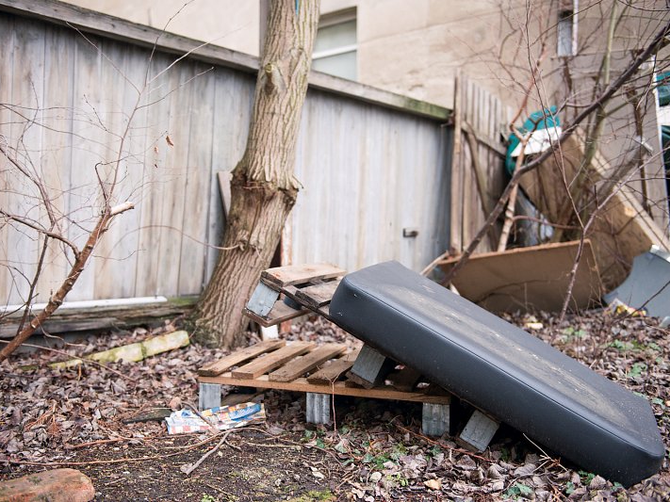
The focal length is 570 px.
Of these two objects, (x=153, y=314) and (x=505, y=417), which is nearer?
(x=505, y=417)

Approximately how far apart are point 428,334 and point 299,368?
116 cm

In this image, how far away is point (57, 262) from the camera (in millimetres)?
4343

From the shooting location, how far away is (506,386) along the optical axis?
2.80 meters

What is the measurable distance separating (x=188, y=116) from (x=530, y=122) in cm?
486

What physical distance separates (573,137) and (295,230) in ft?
12.3

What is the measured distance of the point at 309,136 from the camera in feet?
19.7

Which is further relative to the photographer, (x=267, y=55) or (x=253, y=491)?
(x=267, y=55)

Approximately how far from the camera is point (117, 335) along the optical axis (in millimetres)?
4573

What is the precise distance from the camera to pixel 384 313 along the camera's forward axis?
297 cm

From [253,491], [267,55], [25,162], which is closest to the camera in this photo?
[253,491]

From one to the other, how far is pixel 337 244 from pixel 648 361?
322 cm

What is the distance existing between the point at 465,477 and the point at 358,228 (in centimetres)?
402

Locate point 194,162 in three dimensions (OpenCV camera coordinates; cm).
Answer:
(-127, -80, 514)

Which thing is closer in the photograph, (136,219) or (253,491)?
(253,491)

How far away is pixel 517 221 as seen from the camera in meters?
7.92

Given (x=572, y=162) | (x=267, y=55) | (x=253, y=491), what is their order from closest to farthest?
(x=253, y=491), (x=267, y=55), (x=572, y=162)

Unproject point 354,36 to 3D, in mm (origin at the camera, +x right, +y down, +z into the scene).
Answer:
(363, -3954, 10509)

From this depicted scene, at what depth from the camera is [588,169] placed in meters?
6.59

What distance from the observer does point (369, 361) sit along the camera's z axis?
3376mm

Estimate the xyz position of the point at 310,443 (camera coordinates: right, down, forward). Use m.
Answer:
(-0.14, 1.13, 3.36)

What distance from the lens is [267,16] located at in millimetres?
5075

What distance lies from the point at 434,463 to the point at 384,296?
0.93m
